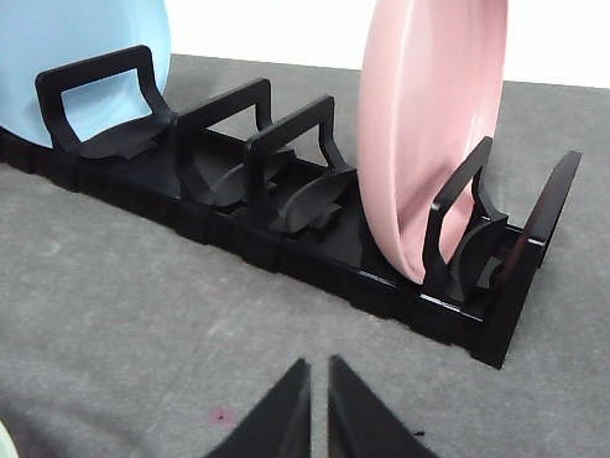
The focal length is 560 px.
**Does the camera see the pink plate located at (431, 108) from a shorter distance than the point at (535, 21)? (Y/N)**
Y

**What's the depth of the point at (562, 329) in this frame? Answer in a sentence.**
From the viewpoint of this photo, the point at (562, 329) is 0.315 m away.

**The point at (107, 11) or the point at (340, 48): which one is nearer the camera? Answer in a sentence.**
Comparing the point at (107, 11) with the point at (340, 48), the nearer to the camera is the point at (107, 11).

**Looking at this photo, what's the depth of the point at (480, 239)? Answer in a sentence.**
The camera is separated from the point at (480, 239) by 0.344 m.

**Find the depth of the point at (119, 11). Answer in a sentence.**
From where the picture was taken, the point at (119, 11) is about 0.473 m away.

